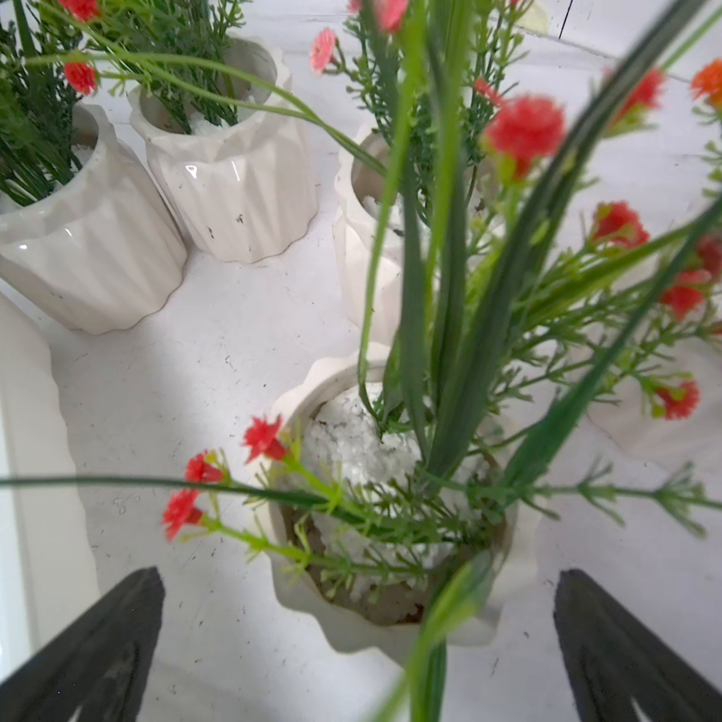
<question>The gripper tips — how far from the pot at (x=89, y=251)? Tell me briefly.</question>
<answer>Approximately 194 millimeters.</answer>
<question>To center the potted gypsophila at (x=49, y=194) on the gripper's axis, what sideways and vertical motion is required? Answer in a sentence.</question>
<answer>The gripper should go 147 millimeters left and 68 millimeters up.</answer>
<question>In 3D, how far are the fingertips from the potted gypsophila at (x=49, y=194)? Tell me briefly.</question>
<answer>About 214 millimeters from the potted gypsophila at (x=49, y=194).</answer>
